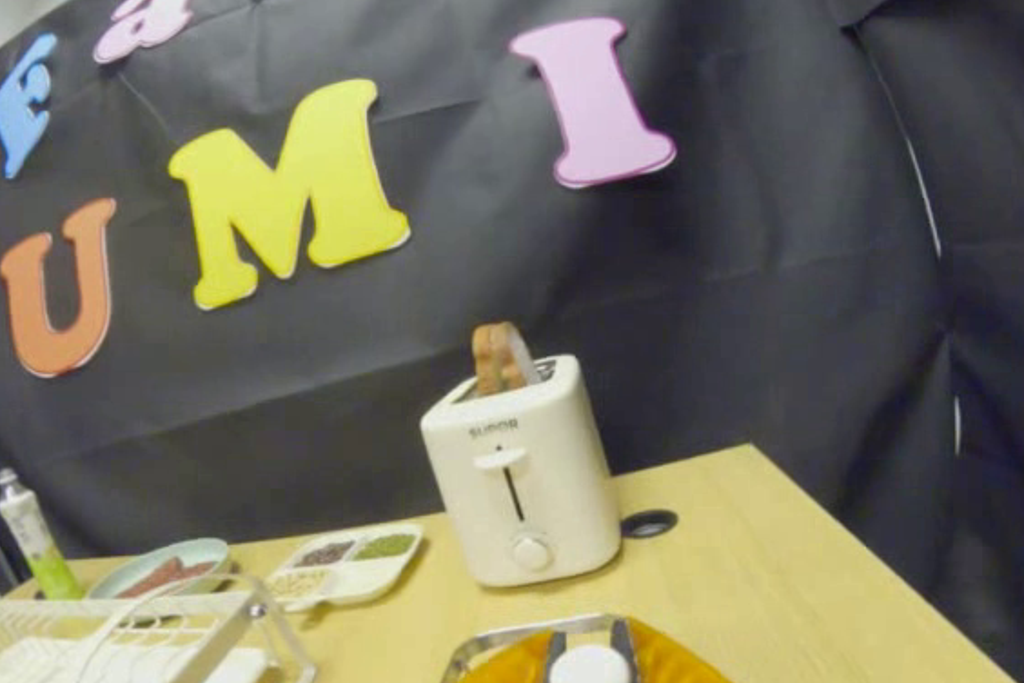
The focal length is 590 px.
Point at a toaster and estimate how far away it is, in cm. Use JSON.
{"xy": [514, 438], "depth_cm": 40.5}
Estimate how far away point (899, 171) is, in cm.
73.2
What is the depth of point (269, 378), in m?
0.734
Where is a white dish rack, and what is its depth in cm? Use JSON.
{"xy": [184, 680], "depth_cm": 22.4}
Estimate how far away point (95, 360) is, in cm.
69.5
